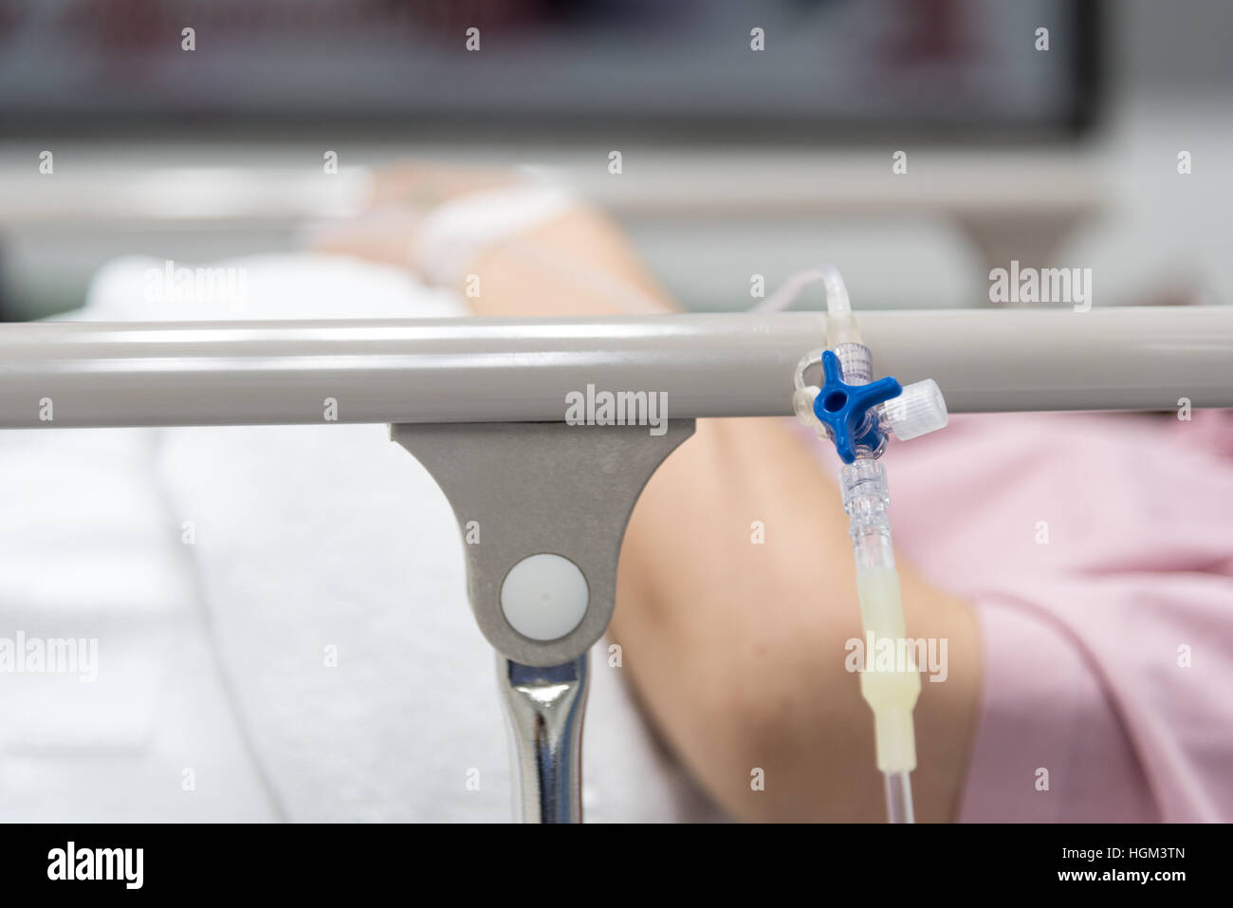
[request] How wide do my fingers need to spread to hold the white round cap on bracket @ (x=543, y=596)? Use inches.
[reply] Something like 0.8 inches.
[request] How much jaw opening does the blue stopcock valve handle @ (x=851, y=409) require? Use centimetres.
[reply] Somewhere near 2.0 centimetres.
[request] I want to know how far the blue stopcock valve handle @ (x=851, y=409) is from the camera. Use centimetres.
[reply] I'd estimate 29.5 centimetres.
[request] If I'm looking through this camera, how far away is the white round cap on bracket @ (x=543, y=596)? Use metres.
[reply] Depth: 0.322 metres.
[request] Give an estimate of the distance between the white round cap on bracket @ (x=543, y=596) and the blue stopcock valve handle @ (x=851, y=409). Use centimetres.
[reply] approx 8.6 centimetres
